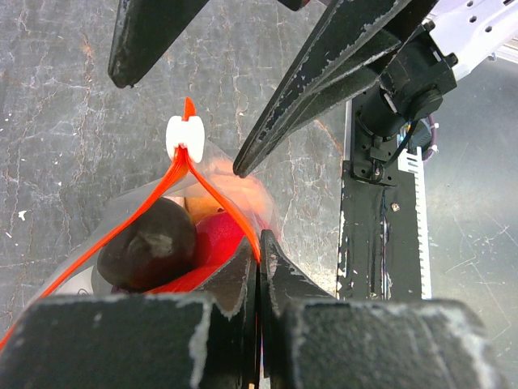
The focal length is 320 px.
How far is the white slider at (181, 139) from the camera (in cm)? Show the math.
Physical span ≈ 1.3 cm
Opposite edges: (166, 139), (204, 139)
Span in the image = 204 - 166 = 38 px
Depth = focal length * physical span / span in the image = 320 * 1.3 / 38 = 10.9 cm
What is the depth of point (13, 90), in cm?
36.9
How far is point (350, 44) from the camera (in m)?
0.091
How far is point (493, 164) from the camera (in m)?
0.511
